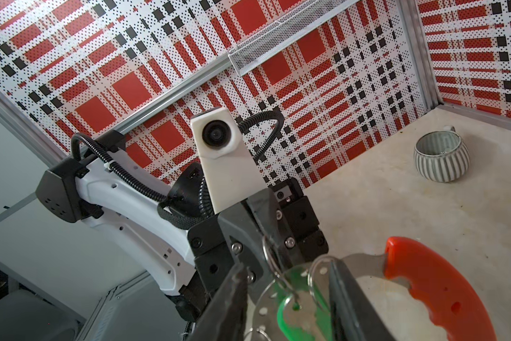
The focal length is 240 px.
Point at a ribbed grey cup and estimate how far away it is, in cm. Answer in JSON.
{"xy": [434, 148], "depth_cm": 53.9}
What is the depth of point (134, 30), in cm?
57.8
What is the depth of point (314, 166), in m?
0.806
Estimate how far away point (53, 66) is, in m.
0.573
